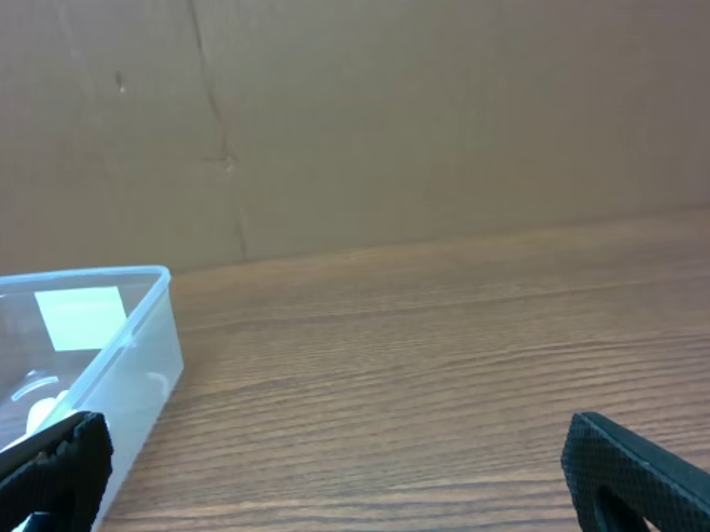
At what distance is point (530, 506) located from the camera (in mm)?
279

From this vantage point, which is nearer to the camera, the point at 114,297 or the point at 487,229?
the point at 114,297

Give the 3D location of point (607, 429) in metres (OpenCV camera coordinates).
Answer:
(0.044, 0.028, 0.085)

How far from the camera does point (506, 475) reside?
0.299 m

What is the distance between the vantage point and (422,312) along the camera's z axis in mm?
474

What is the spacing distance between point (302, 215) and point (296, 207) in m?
0.012

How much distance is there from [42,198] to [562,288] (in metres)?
0.615

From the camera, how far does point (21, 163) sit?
0.556m

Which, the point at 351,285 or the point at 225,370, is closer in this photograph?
the point at 225,370

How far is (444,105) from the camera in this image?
1.840 ft

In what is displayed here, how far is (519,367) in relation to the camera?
1.274ft

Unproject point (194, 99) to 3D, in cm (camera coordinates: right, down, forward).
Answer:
(-18.4, -19.1, 53.8)

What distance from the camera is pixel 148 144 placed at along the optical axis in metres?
0.557

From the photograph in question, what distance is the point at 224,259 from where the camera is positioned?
2.067ft

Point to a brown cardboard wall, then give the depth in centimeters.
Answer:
(453, 118), 56.9 centimeters

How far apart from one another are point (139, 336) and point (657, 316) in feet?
1.401

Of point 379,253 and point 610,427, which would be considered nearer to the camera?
point 610,427

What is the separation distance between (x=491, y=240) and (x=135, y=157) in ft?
1.470
